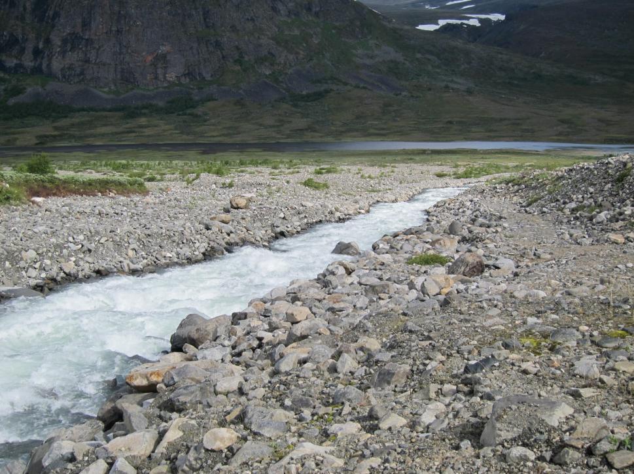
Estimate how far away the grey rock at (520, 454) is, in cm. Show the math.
Edge pixels: (505, 456), (535, 456)
Physical size ≈ 34.9 cm
Size in the image = 535 − 505 = 30 px
Focal length ≈ 580 px
Distance = focal length × physical size ÷ size in the image = 580 × 34.9 ÷ 30 = 674.7 cm
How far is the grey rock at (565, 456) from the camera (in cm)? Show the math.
Edge pixels: (553, 457), (581, 457)
Physical size ≈ 31.6 cm
Size in the image = 581 − 553 = 28 px
Distance = focal length × physical size ÷ size in the image = 580 × 31.6 ÷ 28 = 654.6 cm
